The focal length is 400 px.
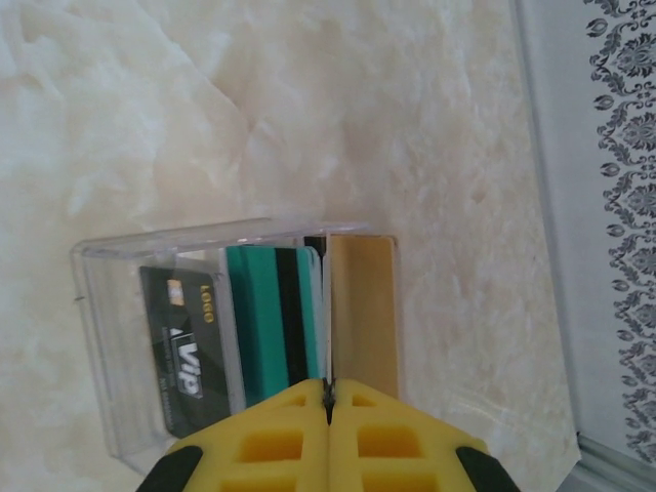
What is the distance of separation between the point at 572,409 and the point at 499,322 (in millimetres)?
219

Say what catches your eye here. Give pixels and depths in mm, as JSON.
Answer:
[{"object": "black VIP card", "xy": [180, 347], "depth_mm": 176}, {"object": "yellow-gold credit card", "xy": [366, 308], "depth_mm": 179}, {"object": "teal-green card", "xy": [269, 318], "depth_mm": 172}]

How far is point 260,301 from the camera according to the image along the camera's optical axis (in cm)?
17.0

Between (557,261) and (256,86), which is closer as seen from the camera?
(256,86)

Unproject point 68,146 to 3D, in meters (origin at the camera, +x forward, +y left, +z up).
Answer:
(0.170, 0.111, 0.045)

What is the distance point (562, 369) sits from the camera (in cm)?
43.2

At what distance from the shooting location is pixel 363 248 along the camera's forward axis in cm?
17.6

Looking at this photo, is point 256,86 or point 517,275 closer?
point 256,86

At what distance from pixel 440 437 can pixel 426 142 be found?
0.820 feet

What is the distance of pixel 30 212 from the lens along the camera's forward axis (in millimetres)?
166

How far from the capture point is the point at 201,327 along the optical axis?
0.539 ft

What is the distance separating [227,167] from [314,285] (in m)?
0.085

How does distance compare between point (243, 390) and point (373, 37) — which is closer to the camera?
point (243, 390)

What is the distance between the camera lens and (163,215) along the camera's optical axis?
0.195 m

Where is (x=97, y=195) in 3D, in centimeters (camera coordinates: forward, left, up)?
(17.8, 10.3, 2.5)

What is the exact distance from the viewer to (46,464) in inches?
7.01

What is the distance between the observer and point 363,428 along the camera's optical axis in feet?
0.230

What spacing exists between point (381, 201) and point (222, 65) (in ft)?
0.415
